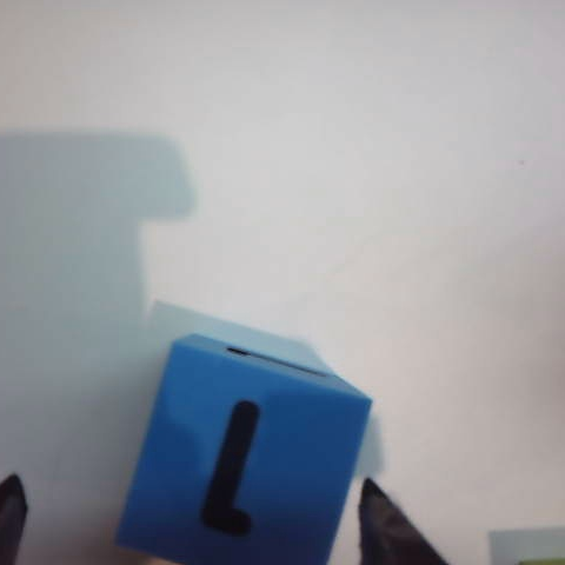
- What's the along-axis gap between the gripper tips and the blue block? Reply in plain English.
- It's 1.0 inches.
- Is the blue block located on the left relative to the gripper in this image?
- No.
